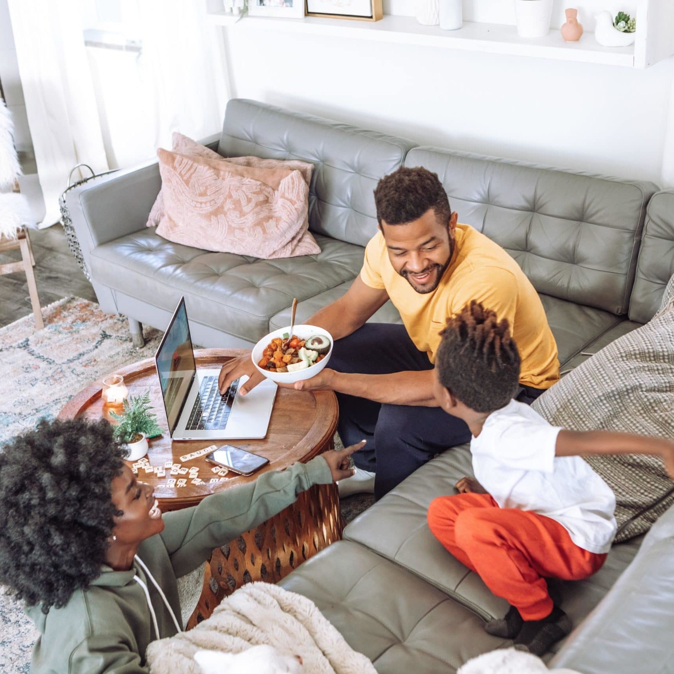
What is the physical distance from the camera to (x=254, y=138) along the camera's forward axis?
340cm

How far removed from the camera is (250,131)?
3.41 metres

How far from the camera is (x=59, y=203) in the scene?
4.37 m

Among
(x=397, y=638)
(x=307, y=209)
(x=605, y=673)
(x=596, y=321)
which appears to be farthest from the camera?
(x=307, y=209)

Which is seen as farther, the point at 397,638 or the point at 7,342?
the point at 7,342

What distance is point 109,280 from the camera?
322 centimetres

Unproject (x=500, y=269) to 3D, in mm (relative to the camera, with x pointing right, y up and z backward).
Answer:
(413, 170, -1896)

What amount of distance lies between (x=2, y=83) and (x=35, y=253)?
3.59ft

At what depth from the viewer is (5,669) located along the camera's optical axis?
1.95 meters

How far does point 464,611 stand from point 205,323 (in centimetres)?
169

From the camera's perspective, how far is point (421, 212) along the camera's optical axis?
1854 millimetres

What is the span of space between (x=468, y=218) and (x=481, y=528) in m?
1.48

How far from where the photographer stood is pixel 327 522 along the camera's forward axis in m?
2.06

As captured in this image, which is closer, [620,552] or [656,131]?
[620,552]

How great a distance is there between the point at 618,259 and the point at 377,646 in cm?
154

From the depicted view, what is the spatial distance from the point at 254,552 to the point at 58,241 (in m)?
3.13

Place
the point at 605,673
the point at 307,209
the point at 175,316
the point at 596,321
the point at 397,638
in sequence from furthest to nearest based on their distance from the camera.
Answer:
the point at 307,209
the point at 596,321
the point at 175,316
the point at 397,638
the point at 605,673

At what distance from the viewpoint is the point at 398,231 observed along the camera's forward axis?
73.9 inches

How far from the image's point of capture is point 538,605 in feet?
4.76

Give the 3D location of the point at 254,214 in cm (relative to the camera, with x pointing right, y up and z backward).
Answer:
(-34, 50, -308)

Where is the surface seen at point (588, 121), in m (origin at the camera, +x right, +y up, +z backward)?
(0.93, 0.80, -2.78)

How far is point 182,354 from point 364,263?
685 mm

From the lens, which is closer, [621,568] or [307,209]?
[621,568]
